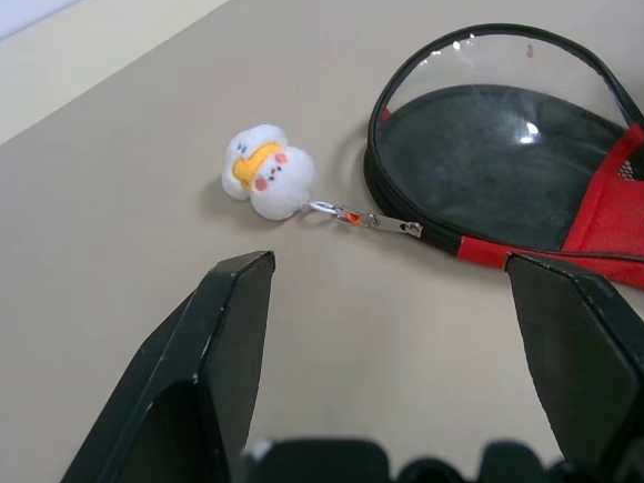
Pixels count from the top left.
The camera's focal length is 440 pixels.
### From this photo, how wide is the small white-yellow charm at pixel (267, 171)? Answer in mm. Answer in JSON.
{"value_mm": 57}

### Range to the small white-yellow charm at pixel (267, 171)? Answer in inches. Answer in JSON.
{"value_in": 9.6}

